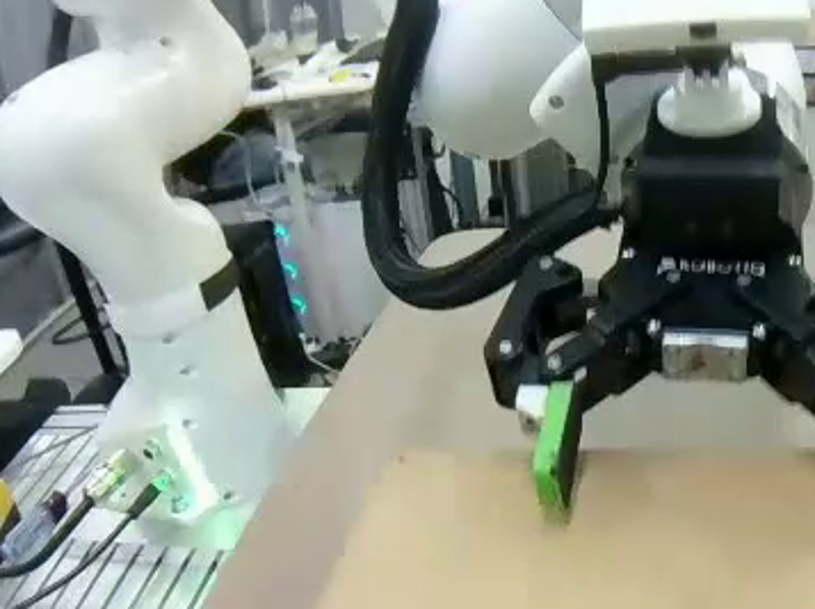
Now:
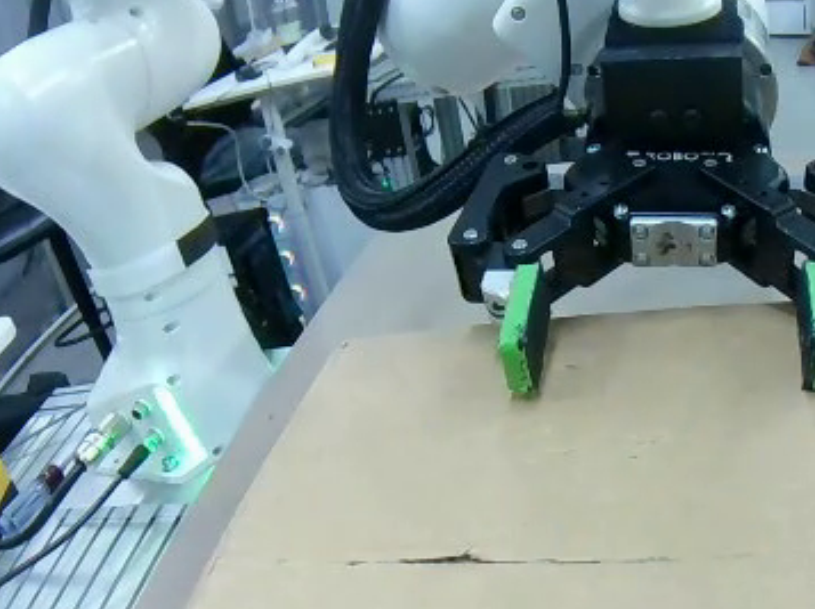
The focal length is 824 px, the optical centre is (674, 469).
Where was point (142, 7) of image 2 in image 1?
[173, 38]
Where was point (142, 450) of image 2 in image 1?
[152, 489]
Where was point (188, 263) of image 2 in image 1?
[209, 307]
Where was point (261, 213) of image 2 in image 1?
[267, 226]
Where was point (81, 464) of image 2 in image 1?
[89, 499]
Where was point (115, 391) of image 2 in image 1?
[126, 427]
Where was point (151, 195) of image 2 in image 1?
[175, 235]
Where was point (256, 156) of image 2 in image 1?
[265, 167]
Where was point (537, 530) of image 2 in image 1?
out of view
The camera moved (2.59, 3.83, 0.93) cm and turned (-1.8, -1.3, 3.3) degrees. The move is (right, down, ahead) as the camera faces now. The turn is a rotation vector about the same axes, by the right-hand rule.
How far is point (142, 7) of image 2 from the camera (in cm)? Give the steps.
In image 1: (173, 38)
Lens distortion: too large to triangulate
Estimated depth ≈ 45.9 cm
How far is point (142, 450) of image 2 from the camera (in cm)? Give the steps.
In image 1: (152, 489)
Lens distortion: too large to triangulate
Estimated depth ≈ 58.6 cm
